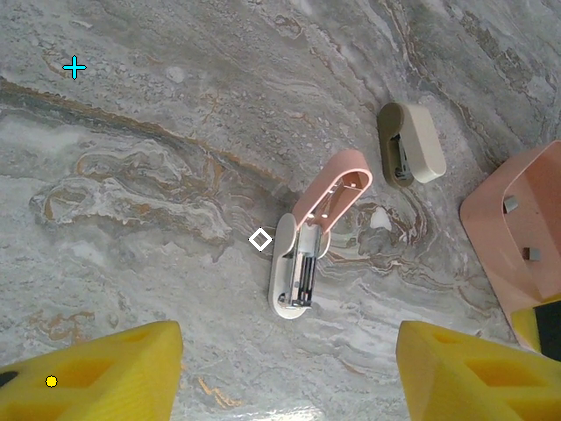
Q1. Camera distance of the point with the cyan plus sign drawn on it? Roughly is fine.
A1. 19 cm

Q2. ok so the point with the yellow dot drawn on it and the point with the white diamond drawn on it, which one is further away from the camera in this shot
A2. The point with the white diamond drawn on it

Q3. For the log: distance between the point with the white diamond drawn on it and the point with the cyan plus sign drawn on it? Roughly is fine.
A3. 14 cm

